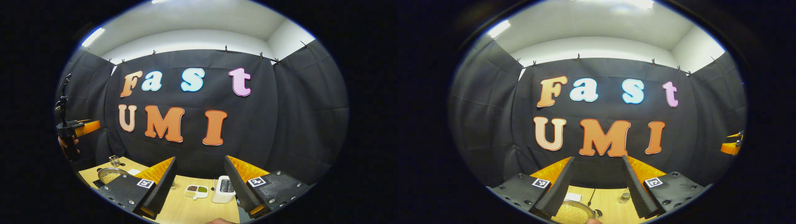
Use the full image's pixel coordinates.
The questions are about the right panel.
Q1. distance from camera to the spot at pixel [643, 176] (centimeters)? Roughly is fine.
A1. 7

